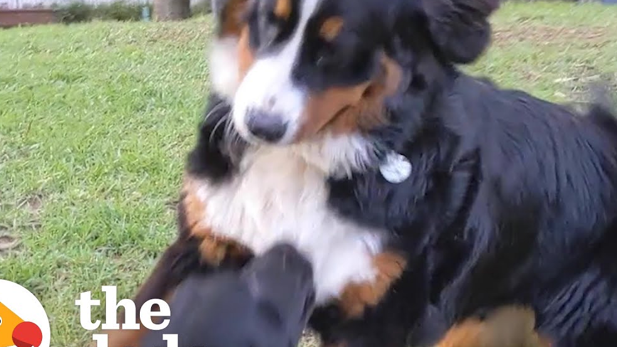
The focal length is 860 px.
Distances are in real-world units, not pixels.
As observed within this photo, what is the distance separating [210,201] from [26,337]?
1.08ft

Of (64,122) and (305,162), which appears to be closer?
(305,162)

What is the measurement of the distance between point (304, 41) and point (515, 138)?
0.42 meters

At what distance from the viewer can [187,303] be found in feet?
3.62

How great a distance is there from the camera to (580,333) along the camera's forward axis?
1.50 m

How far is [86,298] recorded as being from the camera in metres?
1.56

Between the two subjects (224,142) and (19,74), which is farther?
(19,74)

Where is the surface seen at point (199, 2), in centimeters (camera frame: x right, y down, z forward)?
(-23, -37, 185)

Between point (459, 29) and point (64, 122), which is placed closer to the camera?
point (459, 29)

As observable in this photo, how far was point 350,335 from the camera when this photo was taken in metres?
1.27

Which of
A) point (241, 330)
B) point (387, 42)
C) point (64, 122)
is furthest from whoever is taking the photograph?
point (64, 122)

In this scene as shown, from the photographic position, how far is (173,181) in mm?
2305

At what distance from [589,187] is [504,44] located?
2.10ft

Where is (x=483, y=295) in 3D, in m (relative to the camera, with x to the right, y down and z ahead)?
(0.30, 0.21, 1.46)

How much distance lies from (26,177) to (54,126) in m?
0.31

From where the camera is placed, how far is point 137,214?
7.05 feet

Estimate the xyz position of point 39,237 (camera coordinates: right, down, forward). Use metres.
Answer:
(-0.62, 0.15, 2.00)

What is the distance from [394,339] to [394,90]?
14.7 inches

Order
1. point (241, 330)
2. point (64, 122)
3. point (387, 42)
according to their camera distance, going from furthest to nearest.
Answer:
1. point (64, 122)
2. point (387, 42)
3. point (241, 330)

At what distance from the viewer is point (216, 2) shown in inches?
56.1

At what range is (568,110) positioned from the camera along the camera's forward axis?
59.9 inches

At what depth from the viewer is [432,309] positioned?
52.7 inches

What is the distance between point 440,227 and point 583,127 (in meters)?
0.37
